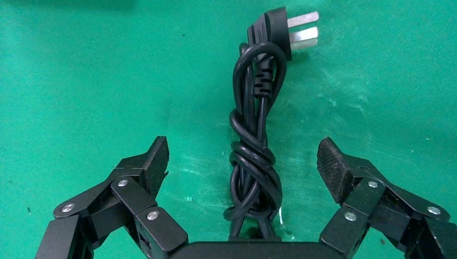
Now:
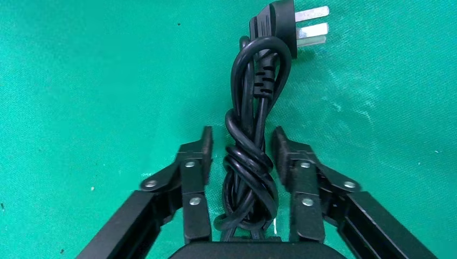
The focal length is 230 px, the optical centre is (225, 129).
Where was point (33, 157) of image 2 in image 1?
[55, 163]
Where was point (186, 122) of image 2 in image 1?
[193, 124]
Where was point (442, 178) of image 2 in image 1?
[435, 164]
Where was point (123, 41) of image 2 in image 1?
[134, 53]
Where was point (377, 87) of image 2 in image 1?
[368, 82]
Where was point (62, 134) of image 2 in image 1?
[80, 140]
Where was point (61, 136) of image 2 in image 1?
[79, 142]
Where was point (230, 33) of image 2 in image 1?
[230, 40]
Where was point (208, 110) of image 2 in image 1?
[213, 111]
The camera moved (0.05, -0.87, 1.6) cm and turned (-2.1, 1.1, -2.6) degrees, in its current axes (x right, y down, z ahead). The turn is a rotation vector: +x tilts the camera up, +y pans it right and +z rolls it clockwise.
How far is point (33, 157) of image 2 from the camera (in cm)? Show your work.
In image 1: (55, 163)
Lens distortion: too large to triangulate
Depth ≈ 23.0 cm
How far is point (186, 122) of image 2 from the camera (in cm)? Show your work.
In image 1: (193, 124)
Lens distortion: small
Corrected for the turn = (193, 124) rotated by (2.1, -1.1, 2.6) degrees = (189, 114)
Parallax in y = 114 − 122 = -8 px, too small to triangulate
Depth ≈ 20.3 cm
